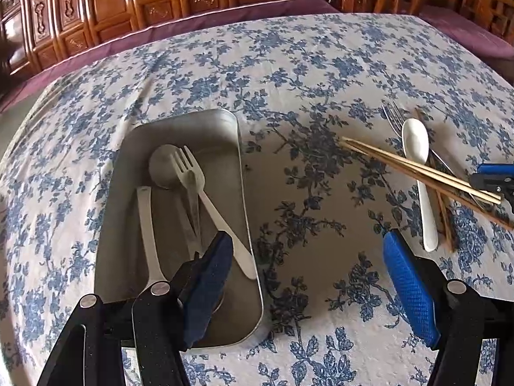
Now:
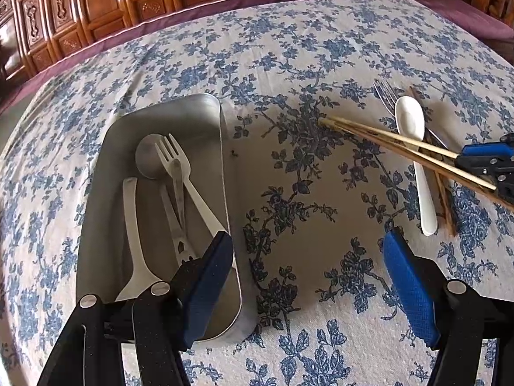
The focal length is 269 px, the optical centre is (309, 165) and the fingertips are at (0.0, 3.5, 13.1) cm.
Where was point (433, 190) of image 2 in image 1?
[435, 208]
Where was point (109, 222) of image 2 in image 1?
[123, 230]
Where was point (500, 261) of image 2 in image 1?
[495, 275]
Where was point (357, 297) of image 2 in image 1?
[363, 306]
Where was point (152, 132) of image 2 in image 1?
[167, 143]
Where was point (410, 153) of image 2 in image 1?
[415, 173]
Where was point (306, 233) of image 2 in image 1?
[317, 246]
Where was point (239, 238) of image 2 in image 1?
[255, 250]
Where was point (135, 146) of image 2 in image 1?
[149, 155]
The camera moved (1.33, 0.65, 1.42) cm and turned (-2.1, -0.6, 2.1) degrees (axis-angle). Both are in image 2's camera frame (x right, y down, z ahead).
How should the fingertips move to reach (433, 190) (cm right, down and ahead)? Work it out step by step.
In image 1: (435, 208)
Lens distortion: too large to triangulate
Depth ≈ 22.9 cm
Right of the camera ≈ 11.5 cm
Down from the camera ≈ 2.2 cm
Offset = (right, down, depth) − fingertips = (11.5, 2.2, 22.9) − (0.0, 3.5, 13.1) = (11.5, -1.3, 9.8) cm
Between the fingers? no
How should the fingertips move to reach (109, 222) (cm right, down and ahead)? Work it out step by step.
In image 1: (123, 230)
Lens distortion: too large to triangulate
Depth ≈ 18.0 cm
Right of the camera ≈ -17.1 cm
Down from the camera ≈ 4.9 cm
Offset = (right, down, depth) − fingertips = (-17.1, 4.9, 18.0) − (0.0, 3.5, 13.1) = (-17.1, 1.4, 4.9) cm
Between the fingers? no
